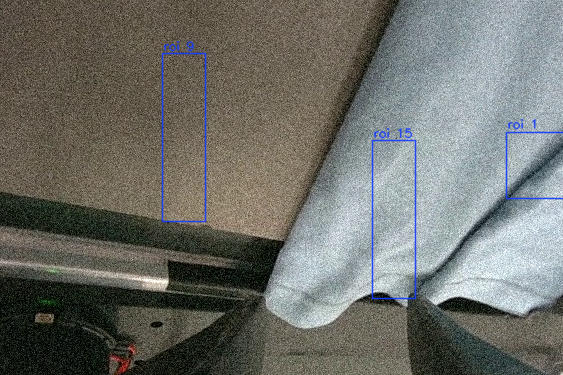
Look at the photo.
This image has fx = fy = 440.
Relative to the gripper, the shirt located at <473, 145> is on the right.
